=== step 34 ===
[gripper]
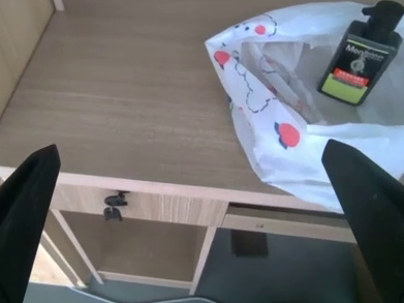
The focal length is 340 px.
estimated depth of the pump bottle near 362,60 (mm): 463
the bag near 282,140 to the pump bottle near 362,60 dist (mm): 182
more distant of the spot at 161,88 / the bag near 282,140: spot at 161,88
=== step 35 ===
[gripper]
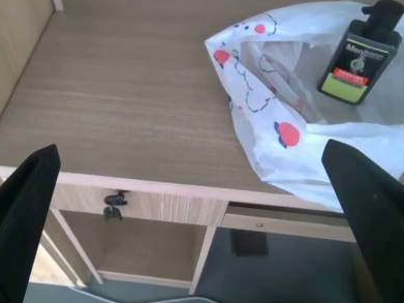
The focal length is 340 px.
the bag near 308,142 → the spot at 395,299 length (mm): 266
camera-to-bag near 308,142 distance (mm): 353
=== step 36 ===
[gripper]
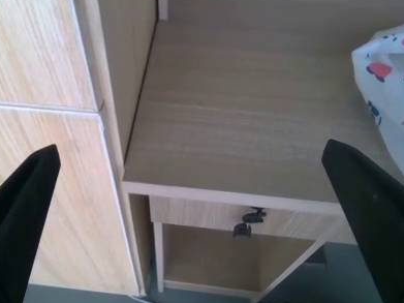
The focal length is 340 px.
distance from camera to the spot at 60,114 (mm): 316
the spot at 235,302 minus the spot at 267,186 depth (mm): 595
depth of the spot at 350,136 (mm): 483
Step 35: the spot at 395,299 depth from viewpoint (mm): 97
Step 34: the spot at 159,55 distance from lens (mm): 546
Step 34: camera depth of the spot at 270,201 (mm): 426
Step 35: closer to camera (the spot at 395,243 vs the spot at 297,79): spot at 395,243
